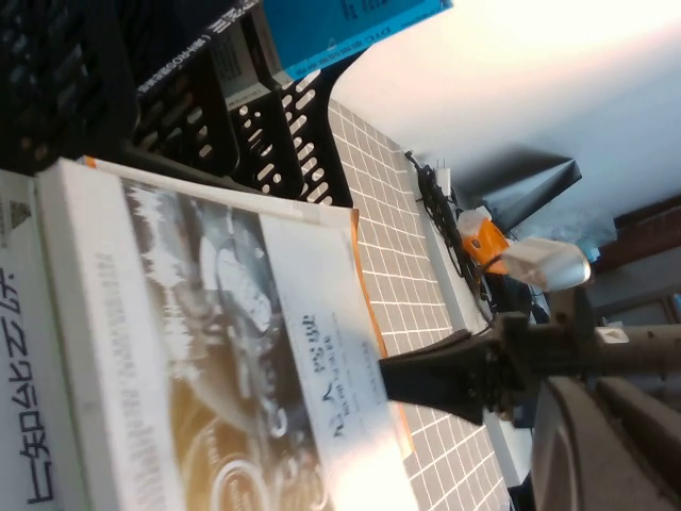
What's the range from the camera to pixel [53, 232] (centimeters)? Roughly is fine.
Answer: 26 cm.
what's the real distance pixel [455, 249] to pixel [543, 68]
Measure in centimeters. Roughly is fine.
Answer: 36 cm.
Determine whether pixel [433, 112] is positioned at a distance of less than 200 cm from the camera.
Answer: Yes.
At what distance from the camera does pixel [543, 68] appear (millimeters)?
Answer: 988 mm.
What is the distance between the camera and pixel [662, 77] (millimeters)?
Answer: 1174 mm.
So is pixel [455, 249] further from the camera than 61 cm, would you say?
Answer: Yes.
